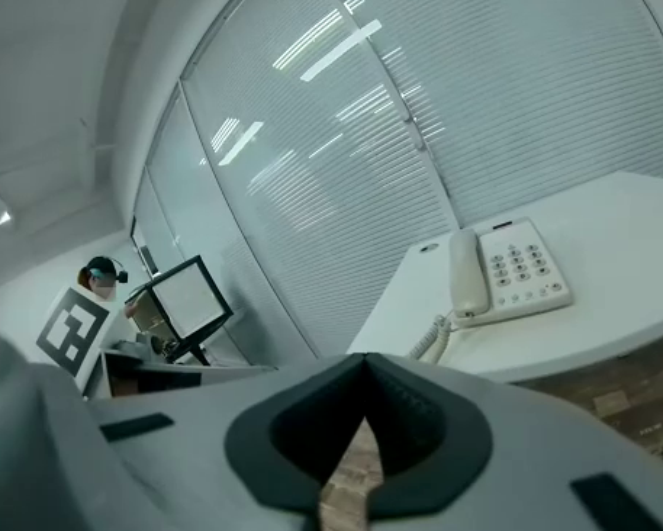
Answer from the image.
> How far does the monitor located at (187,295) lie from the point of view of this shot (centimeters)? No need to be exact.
~134 centimeters.
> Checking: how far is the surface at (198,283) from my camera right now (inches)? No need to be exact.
~53 inches.
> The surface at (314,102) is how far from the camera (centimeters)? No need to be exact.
~74 centimeters.
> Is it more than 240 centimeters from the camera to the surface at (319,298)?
No.
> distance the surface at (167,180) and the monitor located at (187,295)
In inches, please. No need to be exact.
~39 inches.
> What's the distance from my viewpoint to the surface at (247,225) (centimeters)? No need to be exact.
~123 centimeters.
